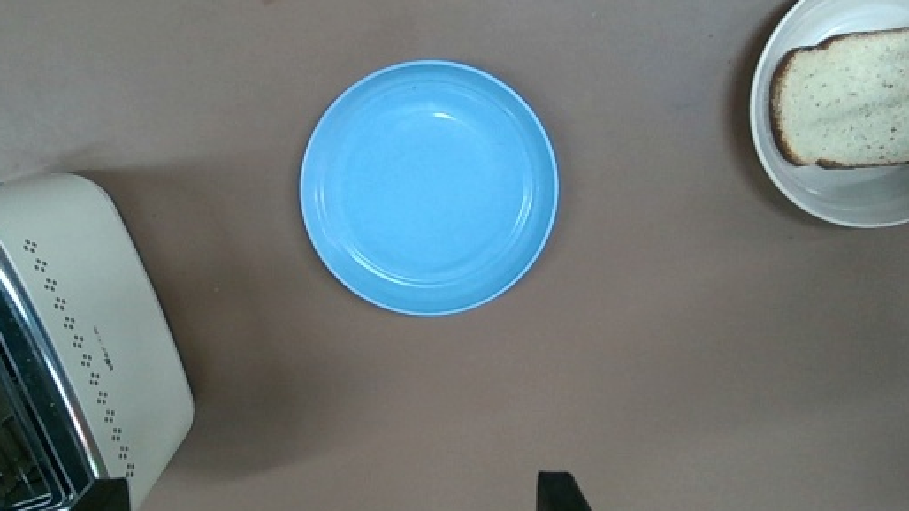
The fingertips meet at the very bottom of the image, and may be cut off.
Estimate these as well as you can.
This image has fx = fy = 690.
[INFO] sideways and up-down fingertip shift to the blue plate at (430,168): 4.8 cm to the right / 7.7 cm up
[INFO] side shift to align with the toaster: 20.3 cm to the left
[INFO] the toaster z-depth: 38.9 cm
